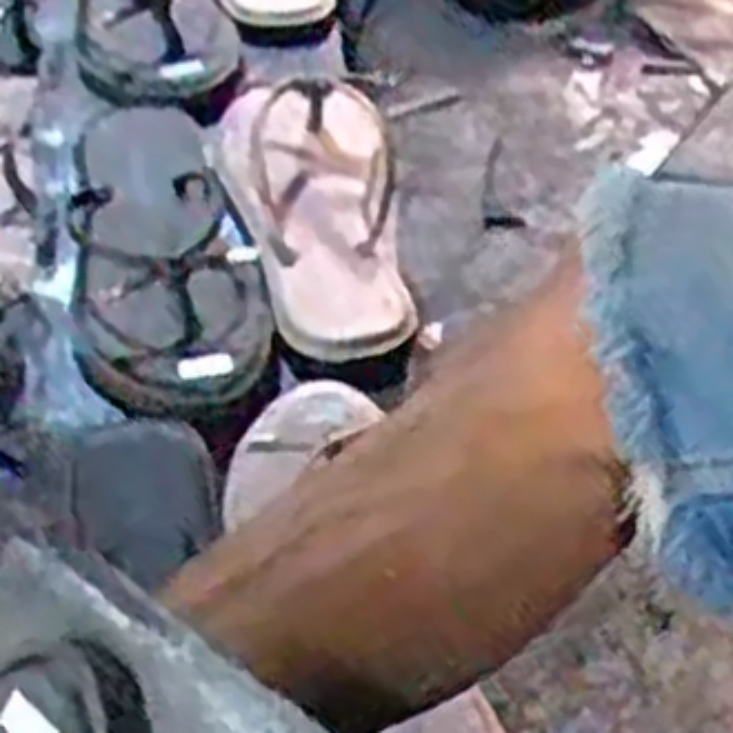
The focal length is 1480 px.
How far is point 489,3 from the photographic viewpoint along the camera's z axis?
1.096m

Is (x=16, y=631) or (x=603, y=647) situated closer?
(x=16, y=631)

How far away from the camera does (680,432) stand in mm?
472

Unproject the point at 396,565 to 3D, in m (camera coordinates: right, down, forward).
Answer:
(0.011, 0.070, 0.520)

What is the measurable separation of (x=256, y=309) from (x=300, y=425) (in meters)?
0.081

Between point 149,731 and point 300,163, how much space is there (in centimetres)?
45.9

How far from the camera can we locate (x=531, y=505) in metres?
0.513

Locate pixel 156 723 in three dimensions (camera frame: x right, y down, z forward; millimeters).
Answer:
(-60, 102, 417)

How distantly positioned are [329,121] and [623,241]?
1.194 feet

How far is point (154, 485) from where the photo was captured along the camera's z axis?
0.685 metres

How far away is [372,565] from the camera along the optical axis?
52.0 cm

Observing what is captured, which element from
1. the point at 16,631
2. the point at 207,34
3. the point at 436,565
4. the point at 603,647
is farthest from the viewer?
the point at 207,34

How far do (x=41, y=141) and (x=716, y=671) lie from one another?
49.4cm

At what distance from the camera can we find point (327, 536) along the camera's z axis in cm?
52.1

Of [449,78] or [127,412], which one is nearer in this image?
[127,412]

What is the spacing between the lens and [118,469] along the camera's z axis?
0.693m

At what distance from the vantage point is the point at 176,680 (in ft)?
1.372

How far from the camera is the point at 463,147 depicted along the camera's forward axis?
3.163ft

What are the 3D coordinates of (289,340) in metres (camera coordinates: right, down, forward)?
(-0.037, -0.011, 0.733)

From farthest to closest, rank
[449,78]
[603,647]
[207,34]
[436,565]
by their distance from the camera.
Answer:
[449,78], [207,34], [603,647], [436,565]

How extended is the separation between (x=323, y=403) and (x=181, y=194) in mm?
165

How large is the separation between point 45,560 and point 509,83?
634 mm

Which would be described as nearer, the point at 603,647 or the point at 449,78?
the point at 603,647
